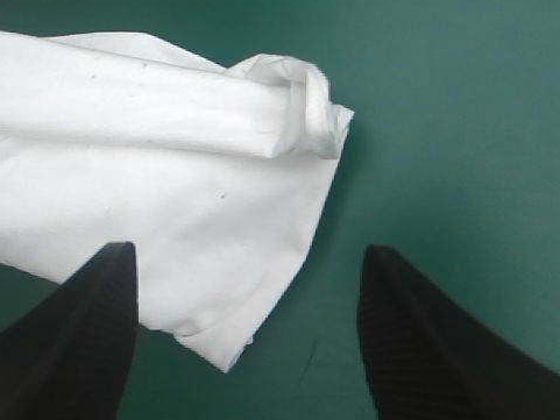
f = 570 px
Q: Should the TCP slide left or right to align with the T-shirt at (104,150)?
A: Left
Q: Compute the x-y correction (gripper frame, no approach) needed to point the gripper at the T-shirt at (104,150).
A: 3.1 in to the left and 1.9 in down
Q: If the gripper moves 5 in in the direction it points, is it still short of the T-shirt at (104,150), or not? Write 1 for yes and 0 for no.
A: 1
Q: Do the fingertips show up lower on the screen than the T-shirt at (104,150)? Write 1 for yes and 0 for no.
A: 1
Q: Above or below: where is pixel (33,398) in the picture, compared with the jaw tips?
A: Below
